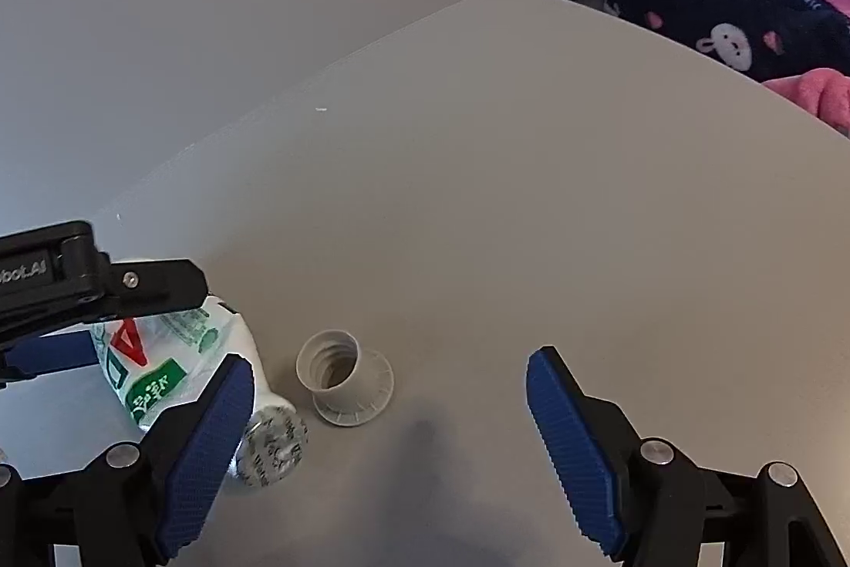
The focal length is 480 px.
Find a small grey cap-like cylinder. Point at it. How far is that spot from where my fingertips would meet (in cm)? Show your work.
Where the fingertips would meet: pixel (392, 369), depth ≈ 12.9 cm
Small grey cap-like cylinder: pixel (350, 382), depth ≈ 15.1 cm
Ahead = object depth - fingertip depth = 15.1 - 12.9 = 2.2 cm
Right of the fingertips ≈ -1.3 cm
Down from the fingertips ≈ 1.1 cm
Straight-line distance = √(ahead² + right² + down²) = √(2.2² + (-1.3)² + 1.1²) = 2.8 cm
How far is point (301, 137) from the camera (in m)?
0.30
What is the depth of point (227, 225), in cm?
26.6
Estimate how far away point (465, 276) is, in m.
0.19
